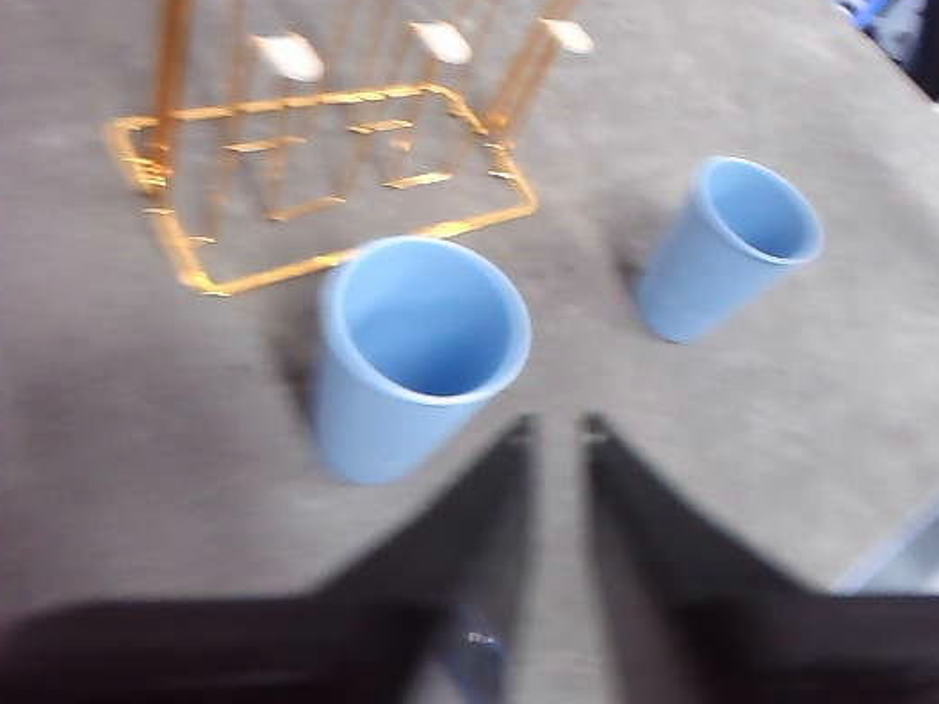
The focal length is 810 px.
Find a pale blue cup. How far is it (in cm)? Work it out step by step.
Position in the image: (424, 325)
Endpoints: (314, 423), (490, 264)
Span in pixels = √((490 − 314)² + (423 − 264)²) = 237 px
True span ≈ 10.9 cm
Depth = focal length × true span / span in pixels = 810 × 10.9 / 237 = 37.3 cm
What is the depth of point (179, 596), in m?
0.33
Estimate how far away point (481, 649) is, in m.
0.09
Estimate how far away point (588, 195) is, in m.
0.59
